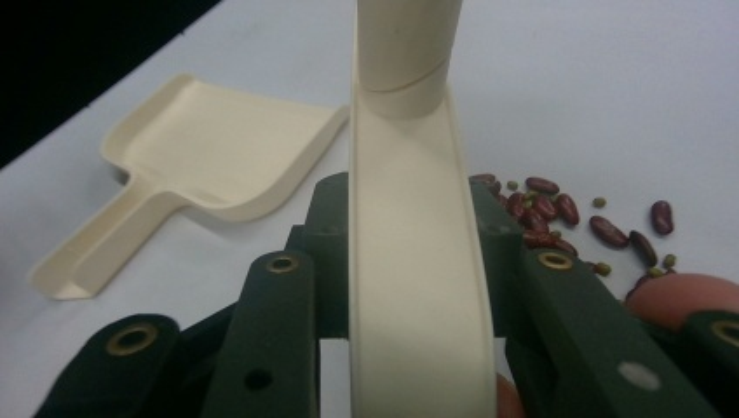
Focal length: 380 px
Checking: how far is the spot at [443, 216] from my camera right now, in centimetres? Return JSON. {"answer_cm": 7.7}
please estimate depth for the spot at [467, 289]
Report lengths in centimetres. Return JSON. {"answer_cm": 7.0}
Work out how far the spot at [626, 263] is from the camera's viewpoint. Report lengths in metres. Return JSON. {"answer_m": 0.150}
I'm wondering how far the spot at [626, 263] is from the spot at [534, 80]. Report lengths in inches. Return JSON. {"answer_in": 4.9}
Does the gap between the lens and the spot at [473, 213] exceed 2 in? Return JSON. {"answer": true}
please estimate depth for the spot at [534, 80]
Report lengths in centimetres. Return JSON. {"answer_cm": 22.7}
